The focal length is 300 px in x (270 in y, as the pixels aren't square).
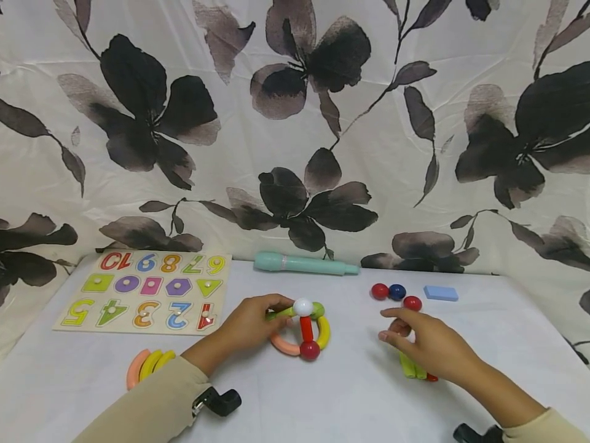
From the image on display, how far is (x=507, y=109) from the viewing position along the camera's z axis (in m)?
0.46

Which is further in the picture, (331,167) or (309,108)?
(331,167)

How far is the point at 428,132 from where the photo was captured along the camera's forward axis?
0.46 m

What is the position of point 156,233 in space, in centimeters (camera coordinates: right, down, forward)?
(-30.7, 2.9, 64.3)

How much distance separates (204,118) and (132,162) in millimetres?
178

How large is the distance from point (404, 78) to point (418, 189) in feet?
0.65

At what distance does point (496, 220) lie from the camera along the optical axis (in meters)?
0.66

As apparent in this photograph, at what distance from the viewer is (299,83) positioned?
0.42 meters

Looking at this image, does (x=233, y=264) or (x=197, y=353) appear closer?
(x=197, y=353)

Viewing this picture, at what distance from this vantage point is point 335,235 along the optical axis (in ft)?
2.11

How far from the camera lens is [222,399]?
1.328ft

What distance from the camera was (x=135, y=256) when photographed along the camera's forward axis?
661mm

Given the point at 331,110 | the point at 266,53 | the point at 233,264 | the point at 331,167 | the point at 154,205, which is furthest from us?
the point at 233,264

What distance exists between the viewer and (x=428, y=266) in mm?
724

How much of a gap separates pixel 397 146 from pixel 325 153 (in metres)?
0.11

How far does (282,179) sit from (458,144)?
0.29m

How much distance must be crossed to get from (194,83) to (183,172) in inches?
6.94

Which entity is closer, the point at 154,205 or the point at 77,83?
the point at 77,83

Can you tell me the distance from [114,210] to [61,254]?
16.9 centimetres

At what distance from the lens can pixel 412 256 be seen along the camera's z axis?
699 mm

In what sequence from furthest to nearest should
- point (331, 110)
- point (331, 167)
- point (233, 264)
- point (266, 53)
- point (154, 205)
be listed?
point (233, 264) → point (154, 205) → point (331, 167) → point (331, 110) → point (266, 53)

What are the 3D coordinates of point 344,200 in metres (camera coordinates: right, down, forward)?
(0.092, -0.044, 0.572)

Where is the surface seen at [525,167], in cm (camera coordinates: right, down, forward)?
(35.8, -9.4, 49.6)
